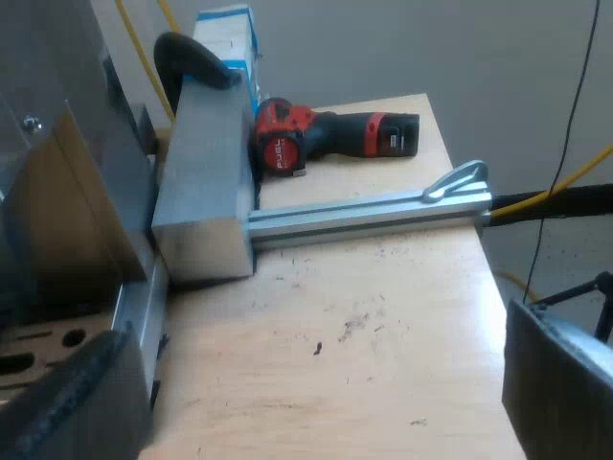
Measured from the camera, pixel (20, 318) is 49.9 centimeters away.
Between the red drill at (327, 134) and the wooden table at (383, 316), the more distant from the lens is the red drill.
From the look of it, pixel (571, 160) is 152.0 centimeters from the camera.
Measured from the camera, pixel (488, 122) is 143.0 centimeters away.
The camera sees pixel (108, 171) at a depth of 46.9 centimeters.
Comparing pixel (571, 149) and pixel (11, 369), the smaller distance from the camera belongs to pixel (11, 369).
Seen from the camera, pixel (270, 354) lies at a depth of 50.9 centimeters.
